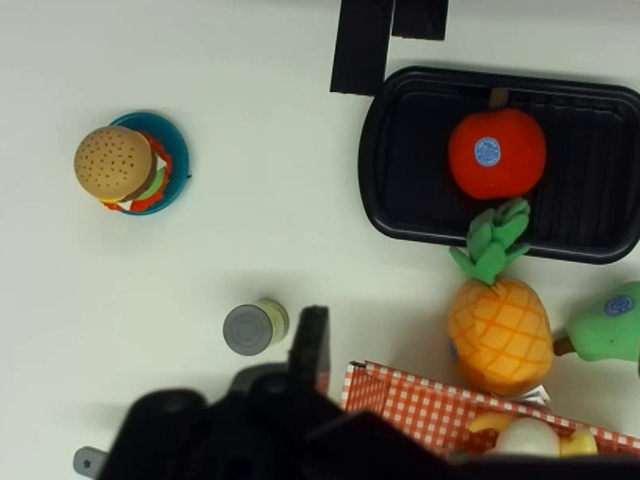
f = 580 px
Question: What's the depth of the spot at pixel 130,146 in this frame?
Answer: Along the camera's viewing axis, the spot at pixel 130,146 is 531 millimeters out.

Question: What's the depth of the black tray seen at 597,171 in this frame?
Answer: Along the camera's viewing axis, the black tray seen at 597,171 is 492 millimeters out.

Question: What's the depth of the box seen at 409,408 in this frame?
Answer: Along the camera's viewing axis, the box seen at 409,408 is 515 millimeters out.

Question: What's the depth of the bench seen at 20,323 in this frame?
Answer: Along the camera's viewing axis, the bench seen at 20,323 is 601 millimeters out.

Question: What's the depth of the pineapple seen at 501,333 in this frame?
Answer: Along the camera's viewing axis, the pineapple seen at 501,333 is 435 millimeters out.

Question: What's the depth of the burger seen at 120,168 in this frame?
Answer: Along the camera's viewing axis, the burger seen at 120,168 is 528 millimeters out.

